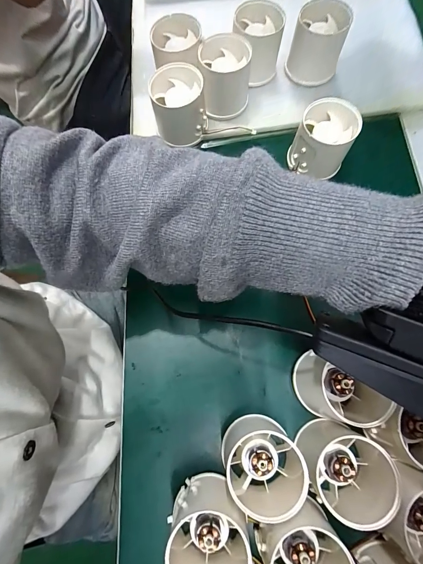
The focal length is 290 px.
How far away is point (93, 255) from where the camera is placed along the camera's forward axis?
0.595 feet

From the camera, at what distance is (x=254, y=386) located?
0.252 m

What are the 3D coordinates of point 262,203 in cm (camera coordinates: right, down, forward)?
(2.3, -3.7, 13.6)

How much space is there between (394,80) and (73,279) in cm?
41.4

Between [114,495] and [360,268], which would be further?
[114,495]

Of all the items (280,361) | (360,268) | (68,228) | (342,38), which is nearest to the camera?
(360,268)

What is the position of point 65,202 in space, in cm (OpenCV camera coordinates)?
(-7.9, -4.3, 15.2)

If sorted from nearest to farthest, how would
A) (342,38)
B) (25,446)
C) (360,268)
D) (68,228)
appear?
(360,268), (68,228), (25,446), (342,38)

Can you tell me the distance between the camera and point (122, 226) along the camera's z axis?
158mm

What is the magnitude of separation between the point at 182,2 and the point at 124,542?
57.7 centimetres

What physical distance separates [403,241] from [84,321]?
0.377 metres

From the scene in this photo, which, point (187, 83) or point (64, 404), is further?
point (64, 404)

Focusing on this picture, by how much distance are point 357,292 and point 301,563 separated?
0.606 feet

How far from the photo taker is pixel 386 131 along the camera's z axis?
33.1 centimetres

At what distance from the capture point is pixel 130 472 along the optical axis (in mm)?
238

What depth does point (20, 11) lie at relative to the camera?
1.372 feet

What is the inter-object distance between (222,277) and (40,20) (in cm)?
60.4

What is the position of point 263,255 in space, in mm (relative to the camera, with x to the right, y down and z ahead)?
(25, -13, 144)

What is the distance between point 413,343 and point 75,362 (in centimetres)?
33.7

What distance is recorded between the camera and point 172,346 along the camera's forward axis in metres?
0.263

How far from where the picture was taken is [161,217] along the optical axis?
5.67 inches

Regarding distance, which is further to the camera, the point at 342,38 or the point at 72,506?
the point at 72,506

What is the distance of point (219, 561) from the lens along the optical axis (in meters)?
0.206
